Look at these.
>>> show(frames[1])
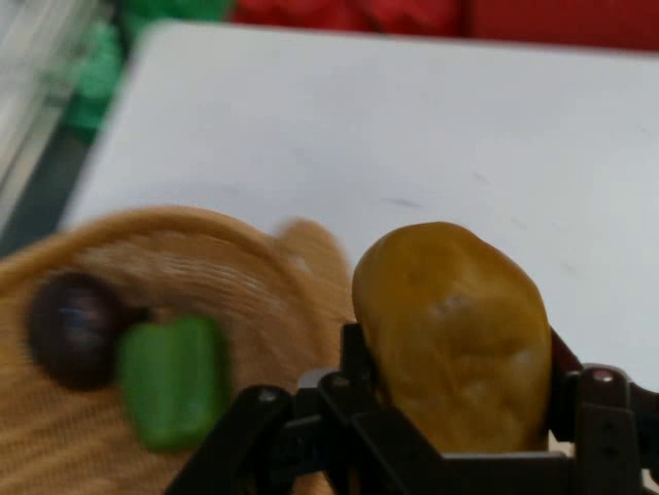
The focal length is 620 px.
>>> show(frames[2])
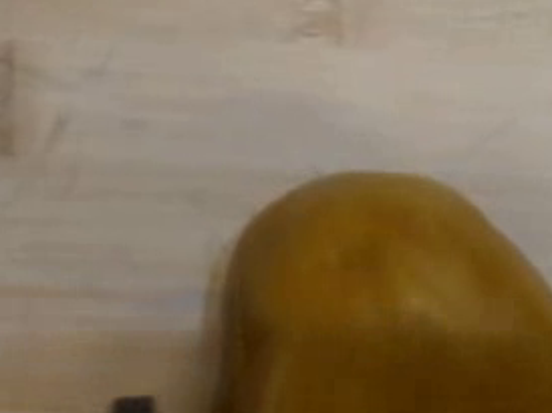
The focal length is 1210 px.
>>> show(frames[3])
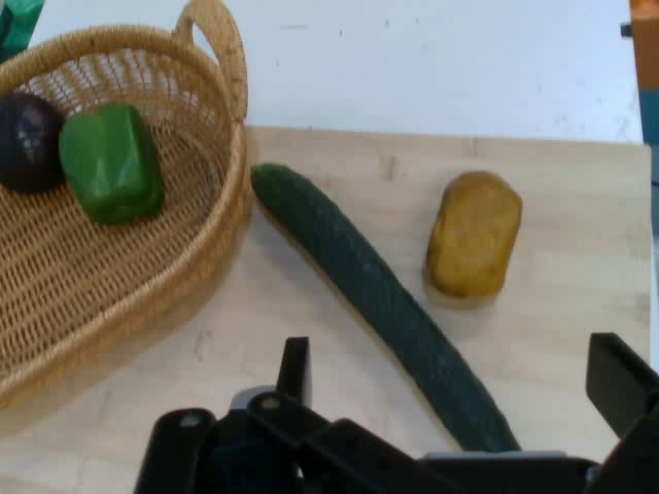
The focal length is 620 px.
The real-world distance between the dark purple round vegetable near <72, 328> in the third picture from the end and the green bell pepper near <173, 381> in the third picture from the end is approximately seventy-nine millimetres.
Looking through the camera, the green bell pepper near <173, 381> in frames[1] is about three hundred eighty-five millimetres away.
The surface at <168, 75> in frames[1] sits six hundred thirteen millimetres from the camera.
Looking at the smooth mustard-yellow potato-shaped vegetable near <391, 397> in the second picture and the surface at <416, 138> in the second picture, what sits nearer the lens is the smooth mustard-yellow potato-shaped vegetable near <391, 397> in the second picture.
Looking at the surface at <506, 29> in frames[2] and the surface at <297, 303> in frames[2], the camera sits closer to the surface at <297, 303> in frames[2].
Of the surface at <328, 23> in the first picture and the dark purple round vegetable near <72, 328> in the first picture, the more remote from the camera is the surface at <328, 23> in the first picture.
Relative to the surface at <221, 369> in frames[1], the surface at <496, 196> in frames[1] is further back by eighty-two millimetres.
